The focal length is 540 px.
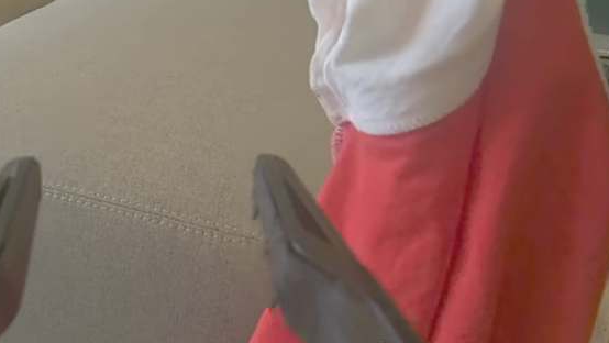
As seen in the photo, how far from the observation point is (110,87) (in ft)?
1.61

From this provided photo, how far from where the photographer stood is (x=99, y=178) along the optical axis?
0.40m

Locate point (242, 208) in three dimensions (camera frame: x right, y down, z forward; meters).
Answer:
(-0.046, 0.028, 0.407)

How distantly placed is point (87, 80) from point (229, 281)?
24.6cm

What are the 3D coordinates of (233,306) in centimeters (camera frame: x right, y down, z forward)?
(-5.3, 9.9, 40.9)

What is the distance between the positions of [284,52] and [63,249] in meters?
0.36

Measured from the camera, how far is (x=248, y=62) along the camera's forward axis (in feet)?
1.99

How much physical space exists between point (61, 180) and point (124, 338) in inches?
5.38

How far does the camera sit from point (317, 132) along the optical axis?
48.9cm

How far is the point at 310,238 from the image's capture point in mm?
91

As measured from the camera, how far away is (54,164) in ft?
1.31

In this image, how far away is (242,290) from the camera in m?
0.40

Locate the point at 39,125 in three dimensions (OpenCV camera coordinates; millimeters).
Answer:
(-223, -36, 422)

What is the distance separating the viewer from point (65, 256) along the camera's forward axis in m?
0.40

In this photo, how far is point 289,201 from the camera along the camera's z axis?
9.8 centimetres
